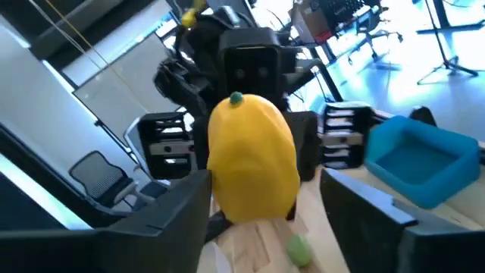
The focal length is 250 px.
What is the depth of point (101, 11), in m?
3.171
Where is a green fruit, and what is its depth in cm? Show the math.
Position in the image: (298, 251)
Opposite edges: (289, 256), (309, 245)
Apparent size = sqrt((309 - 289)^2 + (256 - 245)^2) = 23 px
Real size ≈ 4.3 cm
Depth = focal length * real size / apparent size = 250 * 4.3 / 23 = 46.7 cm
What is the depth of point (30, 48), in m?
3.142
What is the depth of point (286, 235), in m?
0.534
